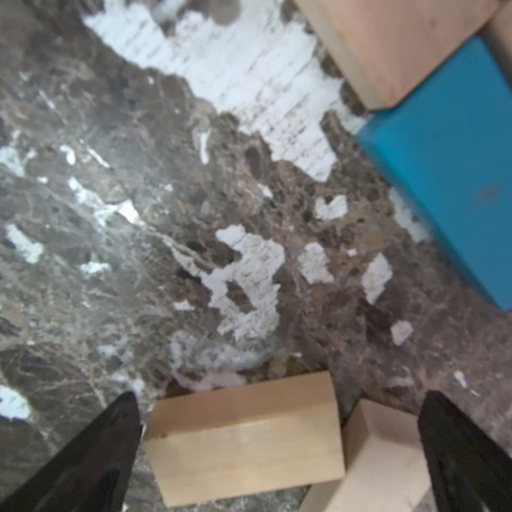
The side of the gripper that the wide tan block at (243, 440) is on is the left.
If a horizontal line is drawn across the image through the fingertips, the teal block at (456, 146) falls above it.
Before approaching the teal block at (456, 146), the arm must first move 1.6 inches right and 2.8 inches up.
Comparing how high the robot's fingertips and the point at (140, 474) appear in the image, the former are higher.
